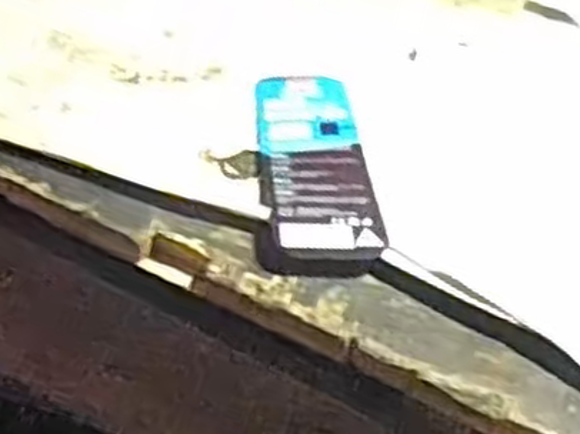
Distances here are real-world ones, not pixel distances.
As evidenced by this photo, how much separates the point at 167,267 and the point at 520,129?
234 mm

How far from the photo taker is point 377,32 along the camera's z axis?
0.698 meters

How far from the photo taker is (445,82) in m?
0.650

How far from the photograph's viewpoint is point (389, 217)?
524mm

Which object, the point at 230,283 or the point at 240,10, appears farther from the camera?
the point at 240,10

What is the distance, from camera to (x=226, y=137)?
1.917 feet

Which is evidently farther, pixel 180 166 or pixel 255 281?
pixel 180 166

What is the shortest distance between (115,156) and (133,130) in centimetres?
2.9

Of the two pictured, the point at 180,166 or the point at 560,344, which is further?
the point at 180,166

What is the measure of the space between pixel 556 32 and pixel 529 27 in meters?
0.019

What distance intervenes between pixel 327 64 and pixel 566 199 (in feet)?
0.591

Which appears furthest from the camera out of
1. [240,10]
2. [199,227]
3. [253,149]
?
[240,10]

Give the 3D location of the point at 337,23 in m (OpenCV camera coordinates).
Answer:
(0.033, -0.135, 0.705)

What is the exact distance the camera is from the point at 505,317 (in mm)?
483

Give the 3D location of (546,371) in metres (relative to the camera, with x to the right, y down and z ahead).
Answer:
(0.115, 0.069, 0.467)

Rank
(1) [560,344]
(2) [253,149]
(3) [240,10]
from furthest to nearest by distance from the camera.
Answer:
1. (3) [240,10]
2. (2) [253,149]
3. (1) [560,344]

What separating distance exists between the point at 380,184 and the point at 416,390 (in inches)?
5.16

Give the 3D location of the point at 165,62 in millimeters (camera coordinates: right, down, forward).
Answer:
(-80, -99, 646)

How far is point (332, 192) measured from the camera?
0.538 metres

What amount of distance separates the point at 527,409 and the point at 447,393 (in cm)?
3.4

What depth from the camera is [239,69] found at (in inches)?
25.36

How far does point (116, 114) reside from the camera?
59.4 cm

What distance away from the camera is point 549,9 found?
73.7cm
